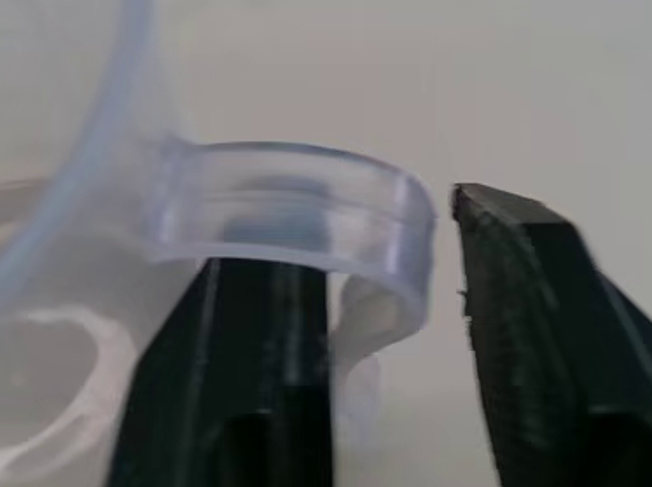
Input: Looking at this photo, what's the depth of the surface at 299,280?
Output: Approximately 0.069 meters.
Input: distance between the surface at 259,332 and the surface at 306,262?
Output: Approximately 0.010 meters.
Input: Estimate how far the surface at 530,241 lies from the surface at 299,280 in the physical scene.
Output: Approximately 0.024 meters.
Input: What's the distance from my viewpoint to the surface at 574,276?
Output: Approximately 0.069 meters.
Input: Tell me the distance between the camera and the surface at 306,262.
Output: Approximately 0.070 meters.
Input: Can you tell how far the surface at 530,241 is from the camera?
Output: Approximately 0.072 meters.
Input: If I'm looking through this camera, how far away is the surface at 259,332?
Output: Approximately 0.062 meters.
